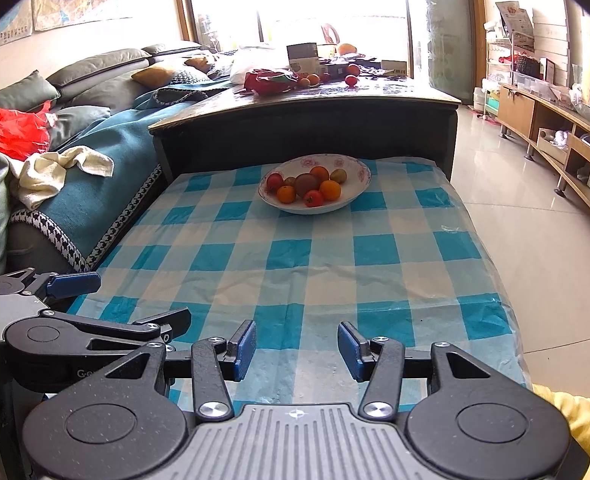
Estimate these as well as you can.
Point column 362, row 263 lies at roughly 32.0 cm from the camera.
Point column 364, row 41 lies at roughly 216.4 cm from the camera.
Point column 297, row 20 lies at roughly 222.5 cm from the camera.
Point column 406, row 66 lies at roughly 76.0 cm from the camera.
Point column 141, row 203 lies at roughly 51.6 cm from the camera.
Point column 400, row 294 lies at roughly 27.4 cm from the camera.
